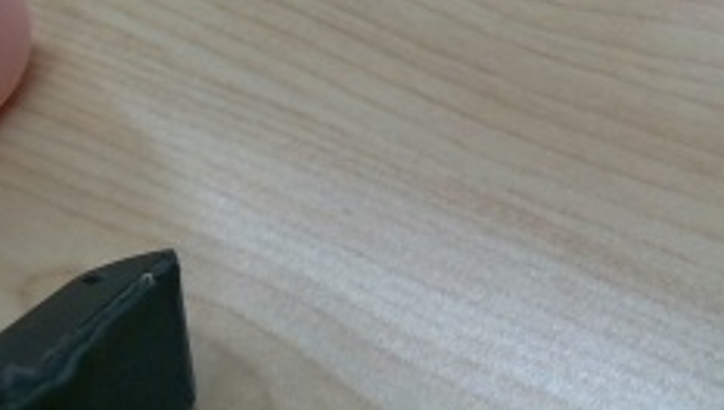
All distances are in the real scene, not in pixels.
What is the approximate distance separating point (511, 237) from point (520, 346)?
0.02 meters

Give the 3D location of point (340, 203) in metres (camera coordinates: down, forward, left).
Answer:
(0.000, 0.112, 0.003)

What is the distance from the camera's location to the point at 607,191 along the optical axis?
0.350ft

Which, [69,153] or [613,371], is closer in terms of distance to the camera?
[613,371]

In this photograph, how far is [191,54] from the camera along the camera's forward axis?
0.13m

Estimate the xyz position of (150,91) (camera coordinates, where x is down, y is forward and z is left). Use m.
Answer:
(-0.020, 0.128, 0.037)

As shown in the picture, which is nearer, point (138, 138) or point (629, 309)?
point (629, 309)

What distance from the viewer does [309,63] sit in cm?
12.7

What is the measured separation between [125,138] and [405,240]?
5.3 centimetres

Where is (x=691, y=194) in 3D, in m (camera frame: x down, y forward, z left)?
(-0.002, 0.104, -0.054)

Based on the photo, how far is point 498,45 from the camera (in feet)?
0.41

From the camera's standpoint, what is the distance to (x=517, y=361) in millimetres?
95

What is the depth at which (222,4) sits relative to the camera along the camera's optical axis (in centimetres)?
13.7

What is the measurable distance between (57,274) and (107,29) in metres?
0.05

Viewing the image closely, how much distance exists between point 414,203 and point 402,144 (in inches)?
0.46

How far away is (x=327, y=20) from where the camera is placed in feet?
0.43

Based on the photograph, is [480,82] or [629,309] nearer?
[629,309]

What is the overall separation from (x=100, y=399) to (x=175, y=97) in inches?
2.72

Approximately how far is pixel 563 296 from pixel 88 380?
6.5cm

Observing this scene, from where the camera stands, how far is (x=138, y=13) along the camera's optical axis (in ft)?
0.46

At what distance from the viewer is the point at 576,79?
0.387 ft
